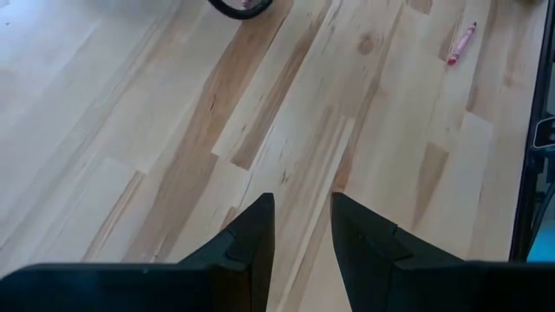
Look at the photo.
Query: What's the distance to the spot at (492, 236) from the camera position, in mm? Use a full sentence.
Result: The spot at (492, 236) sits 328 mm from the camera.
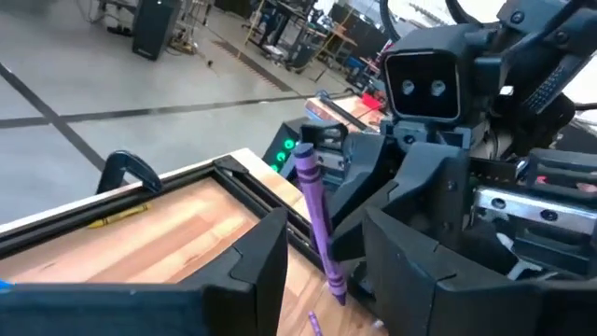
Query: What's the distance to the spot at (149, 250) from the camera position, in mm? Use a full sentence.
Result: The spot at (149, 250) sits 415 mm from the camera.
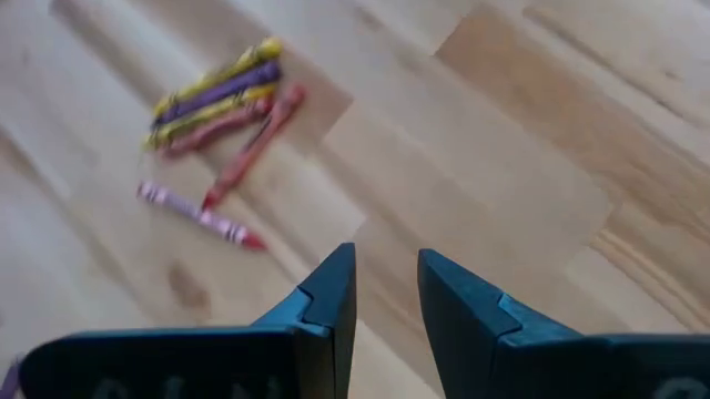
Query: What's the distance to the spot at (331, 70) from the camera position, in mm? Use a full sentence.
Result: The spot at (331, 70) sits 207 mm from the camera.
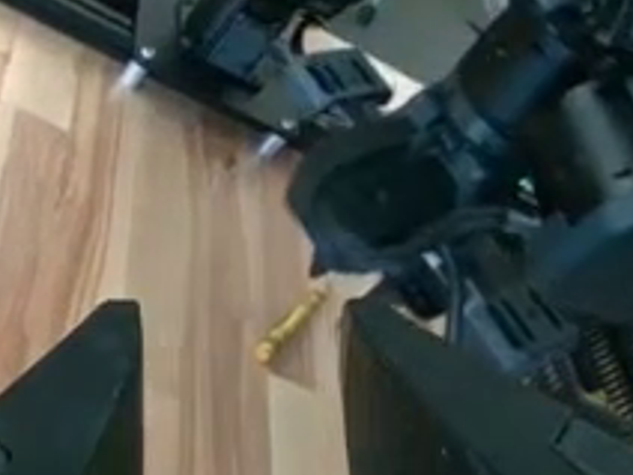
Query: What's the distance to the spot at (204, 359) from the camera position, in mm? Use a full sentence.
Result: The spot at (204, 359) sits 498 mm from the camera.
